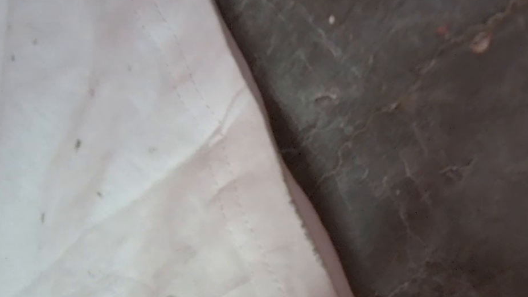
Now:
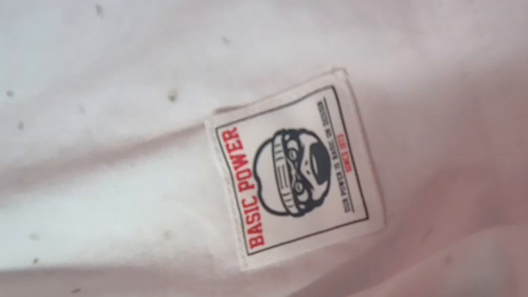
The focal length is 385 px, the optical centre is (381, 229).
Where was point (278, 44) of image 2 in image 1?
out of view
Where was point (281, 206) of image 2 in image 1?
out of view
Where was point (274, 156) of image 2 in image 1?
out of view
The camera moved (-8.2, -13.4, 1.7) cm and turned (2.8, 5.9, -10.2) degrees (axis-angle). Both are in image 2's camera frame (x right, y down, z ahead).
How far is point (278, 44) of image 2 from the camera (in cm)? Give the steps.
Match in image 1: out of view, so can't triangulate
Estimated depth ≈ 9.4 cm
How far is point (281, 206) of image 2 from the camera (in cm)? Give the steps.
Match in image 1: out of view, so can't triangulate
Estimated depth ≈ 9.7 cm
